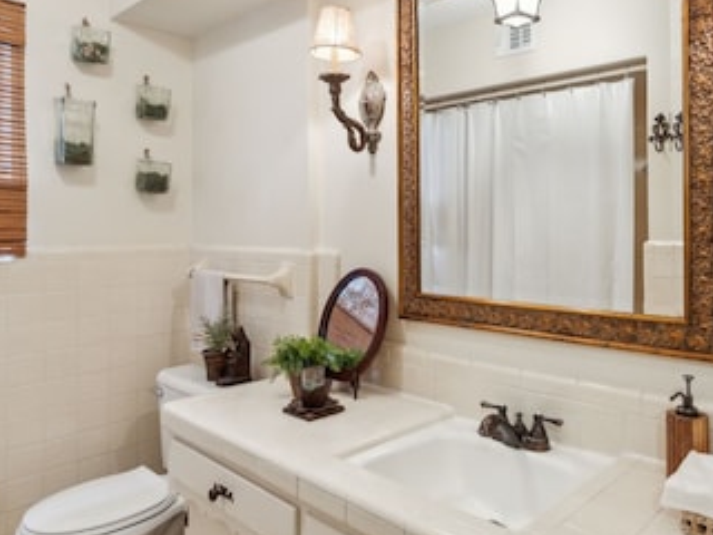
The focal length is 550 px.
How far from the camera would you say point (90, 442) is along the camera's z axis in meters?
2.46

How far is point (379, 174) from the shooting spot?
5.99ft

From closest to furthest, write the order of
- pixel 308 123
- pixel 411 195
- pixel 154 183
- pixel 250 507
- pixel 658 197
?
pixel 658 197
pixel 250 507
pixel 411 195
pixel 308 123
pixel 154 183

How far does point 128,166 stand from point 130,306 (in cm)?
59

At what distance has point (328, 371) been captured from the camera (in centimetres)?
171

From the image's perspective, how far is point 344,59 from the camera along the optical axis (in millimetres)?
1739

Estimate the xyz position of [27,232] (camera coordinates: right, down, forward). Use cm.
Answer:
(-120, -14, 229)

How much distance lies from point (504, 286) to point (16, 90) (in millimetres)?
1954

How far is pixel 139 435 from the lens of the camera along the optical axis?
8.47 feet

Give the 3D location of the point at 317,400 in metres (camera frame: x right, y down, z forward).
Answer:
(-0.09, 0.36, 1.60)

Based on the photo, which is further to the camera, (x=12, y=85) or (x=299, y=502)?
(x=12, y=85)

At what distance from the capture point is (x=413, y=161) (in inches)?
66.5

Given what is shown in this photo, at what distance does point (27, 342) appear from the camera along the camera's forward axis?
2.31 m

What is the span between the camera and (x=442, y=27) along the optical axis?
5.26 feet

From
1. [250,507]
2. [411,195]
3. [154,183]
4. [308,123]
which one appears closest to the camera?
[250,507]

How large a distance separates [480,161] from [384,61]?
0.53m

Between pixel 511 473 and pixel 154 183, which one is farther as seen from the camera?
pixel 154 183

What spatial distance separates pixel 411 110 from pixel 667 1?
78 cm

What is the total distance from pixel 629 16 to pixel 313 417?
129cm

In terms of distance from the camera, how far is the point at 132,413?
2561 millimetres

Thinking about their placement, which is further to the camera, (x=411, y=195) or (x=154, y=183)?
(x=154, y=183)

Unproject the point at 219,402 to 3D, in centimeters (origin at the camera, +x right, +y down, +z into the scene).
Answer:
(-38, 39, 173)

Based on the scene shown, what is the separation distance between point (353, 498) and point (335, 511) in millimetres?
71
